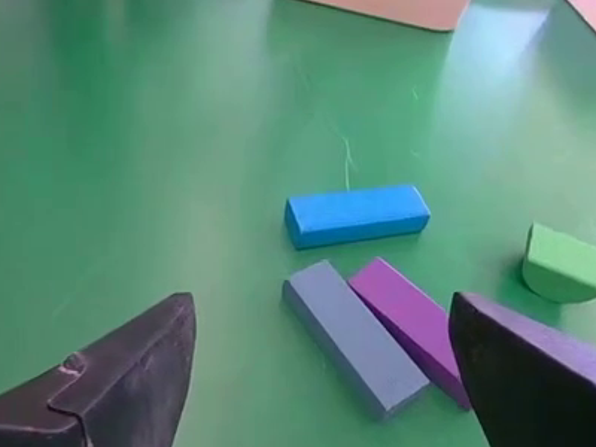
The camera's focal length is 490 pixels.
**Question:** How long is the blue bar seen at (358, 213) from one end to the other in mm? Just the number.
**Answer:** 77

**Question:** the blue bar seen at (358, 213) how wide
Give it in mm. Just the number.
**Answer:** 28

**Question:** How far would I have to move to get from the blue bar seen at (358, 213) to the small green block seen at (563, 262) in a straight line in mm? Just the number.
**Answer:** 105

**Question:** which of the blue bar seen at (358, 213) and the purple bar seen at (410, 328) does the camera see from farther away
**Answer:** blue bar

**Question:** What depth does the camera see the grey-blue bar seen at (353, 338) at in mm? Just the number.
**Answer:** 206

